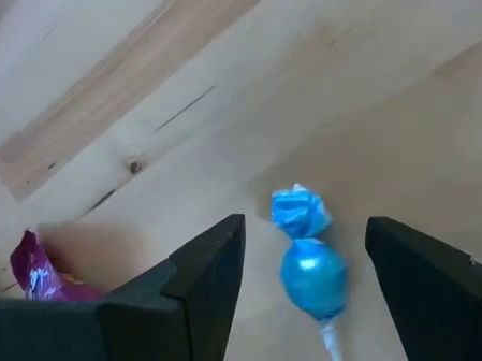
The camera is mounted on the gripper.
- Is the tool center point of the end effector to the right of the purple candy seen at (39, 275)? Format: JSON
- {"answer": true}
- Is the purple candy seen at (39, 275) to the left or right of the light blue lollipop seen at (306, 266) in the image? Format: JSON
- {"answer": "left"}
